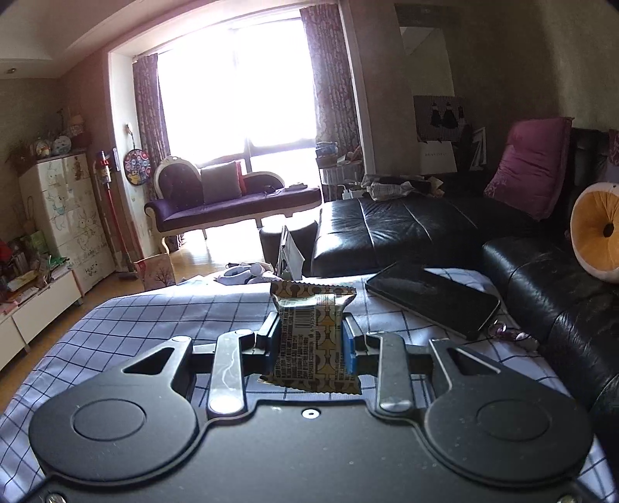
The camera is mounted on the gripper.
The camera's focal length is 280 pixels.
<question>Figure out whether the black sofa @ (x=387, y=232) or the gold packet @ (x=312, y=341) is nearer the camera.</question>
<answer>the gold packet</answer>
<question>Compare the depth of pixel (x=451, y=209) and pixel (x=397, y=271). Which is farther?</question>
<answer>pixel (x=451, y=209)</answer>
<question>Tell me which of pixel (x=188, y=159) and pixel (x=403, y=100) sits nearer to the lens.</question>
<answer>pixel (x=403, y=100)</answer>
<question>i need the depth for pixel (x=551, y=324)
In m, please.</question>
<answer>0.56 m</answer>
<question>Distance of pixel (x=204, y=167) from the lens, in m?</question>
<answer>2.82 m</answer>
